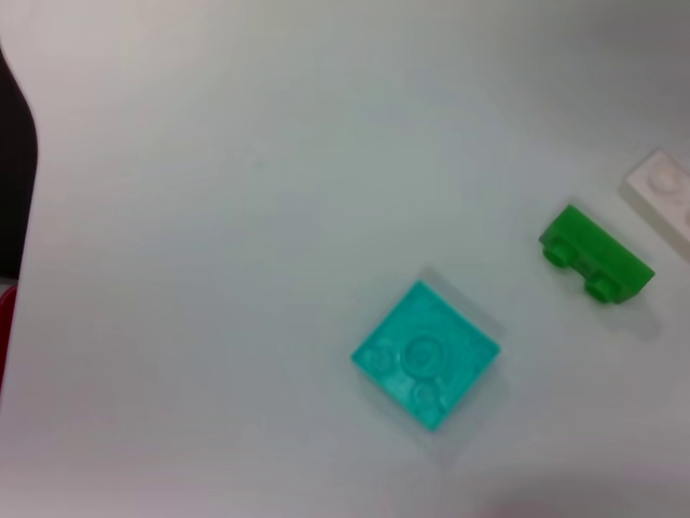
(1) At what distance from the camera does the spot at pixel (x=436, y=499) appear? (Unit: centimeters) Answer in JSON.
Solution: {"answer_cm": 18.8}
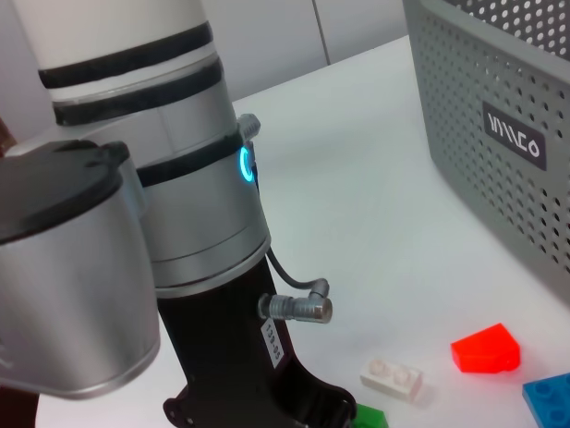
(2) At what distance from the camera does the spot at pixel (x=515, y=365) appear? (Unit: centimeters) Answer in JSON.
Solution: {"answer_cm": 30.3}
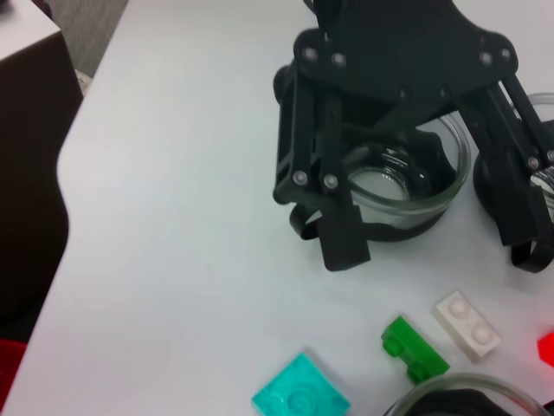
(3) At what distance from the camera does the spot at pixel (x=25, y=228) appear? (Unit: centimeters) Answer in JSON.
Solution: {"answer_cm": 84.3}
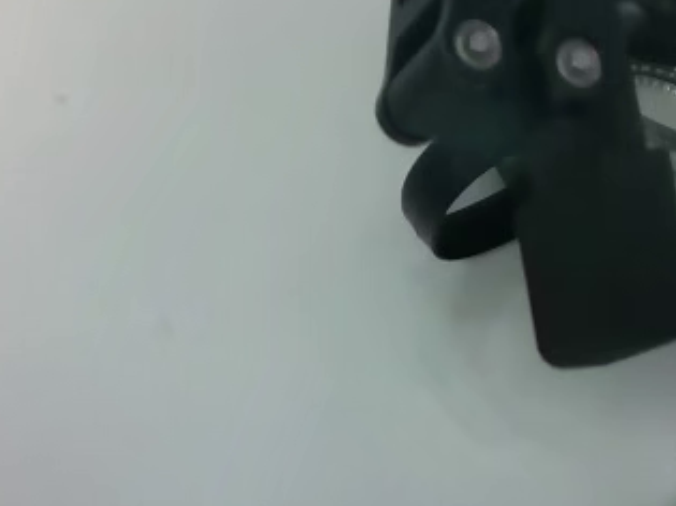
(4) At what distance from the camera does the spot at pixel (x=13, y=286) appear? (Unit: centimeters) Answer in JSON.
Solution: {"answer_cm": 23.6}
